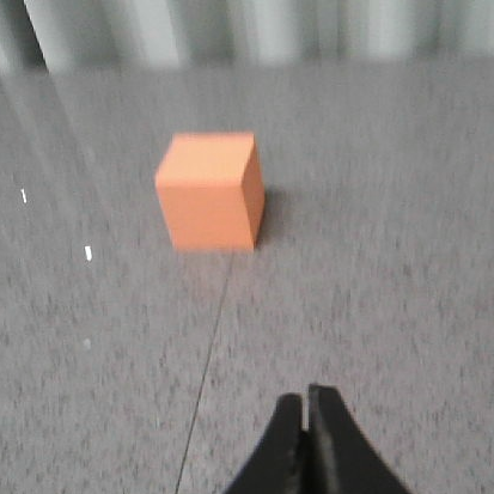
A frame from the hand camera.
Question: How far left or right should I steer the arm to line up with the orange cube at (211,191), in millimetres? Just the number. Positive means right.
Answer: -64

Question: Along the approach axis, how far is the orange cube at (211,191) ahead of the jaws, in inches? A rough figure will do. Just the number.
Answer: 12

